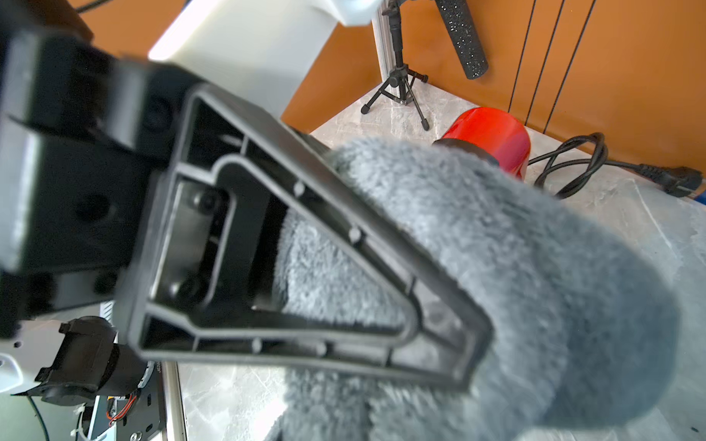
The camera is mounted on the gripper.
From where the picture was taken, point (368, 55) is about 26 in away.
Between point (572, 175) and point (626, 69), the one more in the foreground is point (626, 69).
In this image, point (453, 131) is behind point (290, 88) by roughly 6 in.
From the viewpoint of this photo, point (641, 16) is 12 in away.
